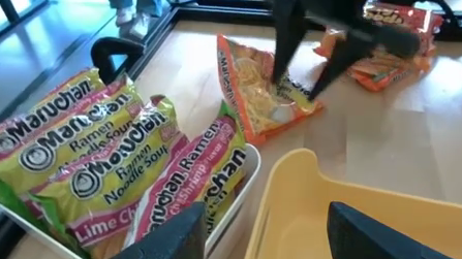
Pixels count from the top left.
Q1. Work out how far the gripper fingertips are from the packet at x=252, y=86.
(A) 28.7 centimeters (B) 61.5 centimeters
A1. A

